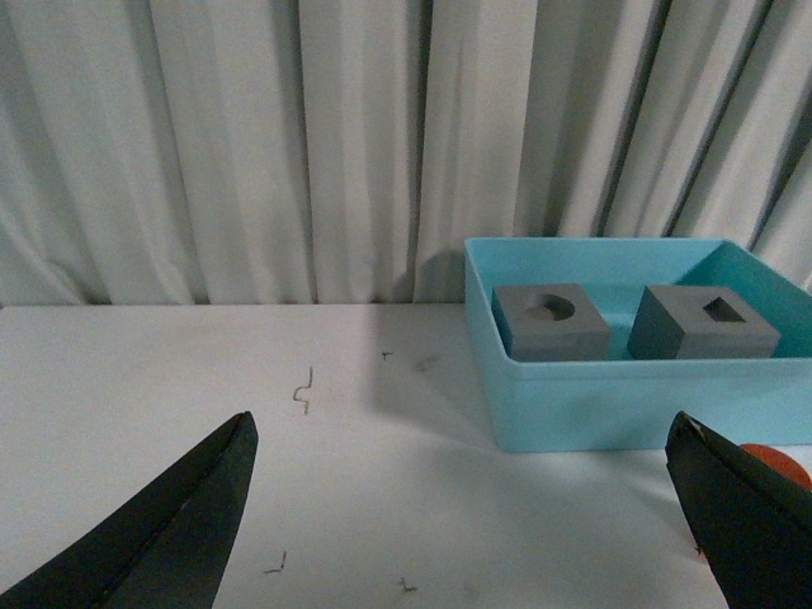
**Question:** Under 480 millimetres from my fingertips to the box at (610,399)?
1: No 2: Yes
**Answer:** 2

